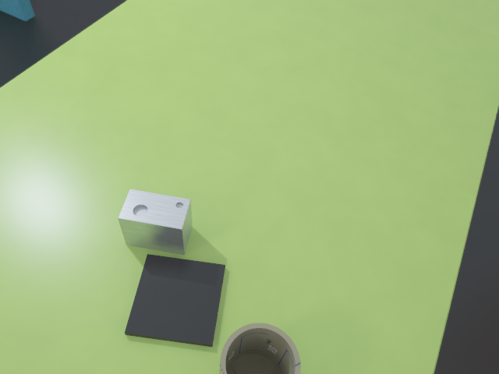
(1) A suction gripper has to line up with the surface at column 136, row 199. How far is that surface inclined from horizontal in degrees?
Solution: 0
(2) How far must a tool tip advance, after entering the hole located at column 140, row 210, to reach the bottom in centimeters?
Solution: 0.5
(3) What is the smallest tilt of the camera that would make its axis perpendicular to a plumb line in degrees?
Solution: 53
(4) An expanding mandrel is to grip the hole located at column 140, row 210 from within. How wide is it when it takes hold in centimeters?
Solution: 1.7
